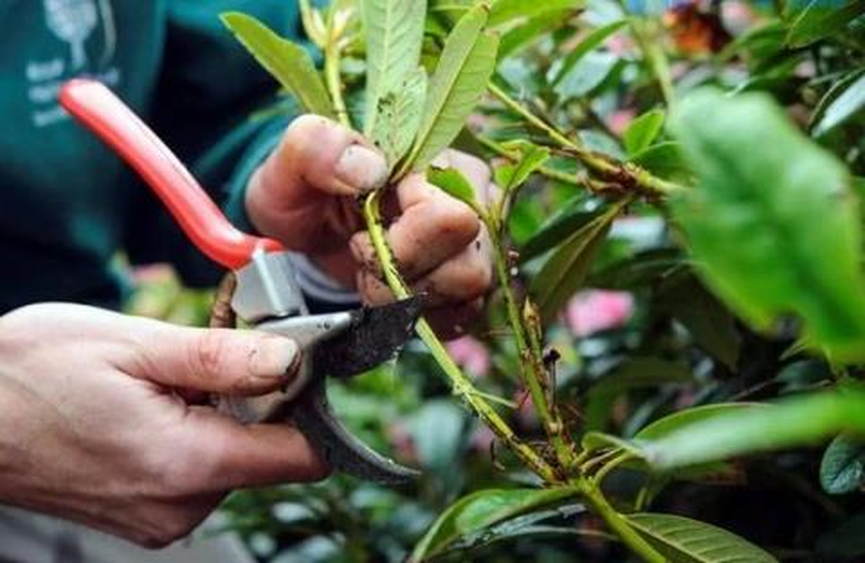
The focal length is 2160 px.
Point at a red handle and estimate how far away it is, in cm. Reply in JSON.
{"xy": [161, 174], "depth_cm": 94.1}
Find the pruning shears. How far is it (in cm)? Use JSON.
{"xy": [262, 293], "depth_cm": 88.3}
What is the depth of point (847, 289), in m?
0.514
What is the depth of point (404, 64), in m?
0.826
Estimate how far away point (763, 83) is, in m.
0.906
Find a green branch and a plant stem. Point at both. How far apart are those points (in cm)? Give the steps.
Green branch: pixel (591, 157), depth ≈ 84.7 cm
Plant stem: pixel (444, 356), depth ≈ 78.6 cm
Offset in the image plane ≈ 9.5 cm
Depth offset = 84.7 - 78.6 = 6.1 cm
Distance = sqrt(offset in the image plane^2 + depth offset^2) = sqrt(9.5^2 + 6.1^2) = 11.3 cm
